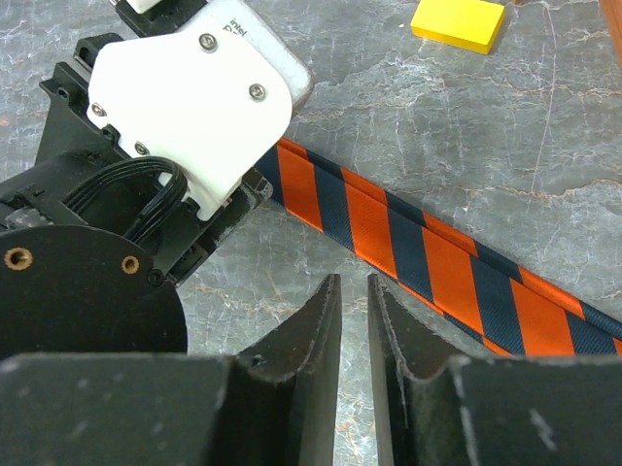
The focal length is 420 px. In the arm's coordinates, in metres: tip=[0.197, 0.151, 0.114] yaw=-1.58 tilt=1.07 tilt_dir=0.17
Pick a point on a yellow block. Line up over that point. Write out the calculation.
Yellow block: pixel (459, 23)
Spot straight below the gripper: (410, 289)
Gap right in the image: about 0.036 m
Gap up in the image: about 0.155 m
Image right, in the arm's axes = (cos(yaw), sin(yaw)) = (cos(-1.58), sin(-1.58)) = (-0.009, -1.000)
Image up, in the arm's axes = (-sin(yaw), cos(yaw)) = (1.000, -0.009)
Move = gap right * image right + gap up * image up = 0.036 * (-0.009, -1.000) + 0.155 * (1.000, -0.009) = (0.155, -0.037) m
Target = tip + move = (0.197, 0.151) + (0.155, -0.037) = (0.352, 0.114) m
Distance to move = sqrt(0.155^2 + (-0.037)^2) = 0.159 m
Lined up to begin with (within 0.02 m)? 0.159 >= 0.02, so no
